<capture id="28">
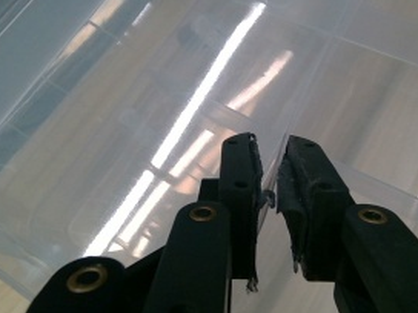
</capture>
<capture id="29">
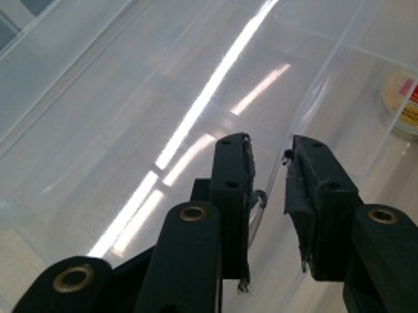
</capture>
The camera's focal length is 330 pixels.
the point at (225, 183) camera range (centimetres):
8.3
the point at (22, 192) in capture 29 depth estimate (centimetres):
30.7
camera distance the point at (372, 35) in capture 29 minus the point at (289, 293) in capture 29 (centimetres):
6.5
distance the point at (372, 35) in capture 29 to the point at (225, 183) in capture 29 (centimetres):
30.8
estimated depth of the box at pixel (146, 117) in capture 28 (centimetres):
30.2
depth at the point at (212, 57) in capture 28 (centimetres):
30.9
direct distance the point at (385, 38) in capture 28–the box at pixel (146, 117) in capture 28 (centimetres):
23.7
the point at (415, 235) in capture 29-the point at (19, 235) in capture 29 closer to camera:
point at (415, 235) in capture 29
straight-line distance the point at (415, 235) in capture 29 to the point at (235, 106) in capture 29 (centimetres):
24.3
